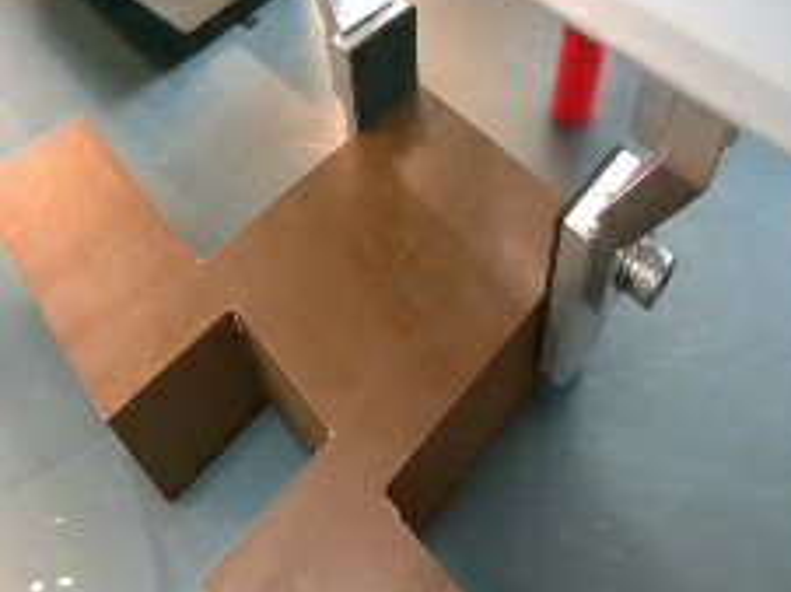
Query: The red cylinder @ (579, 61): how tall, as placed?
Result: 2.1 centimeters
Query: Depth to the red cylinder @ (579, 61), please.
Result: 17.4 centimeters
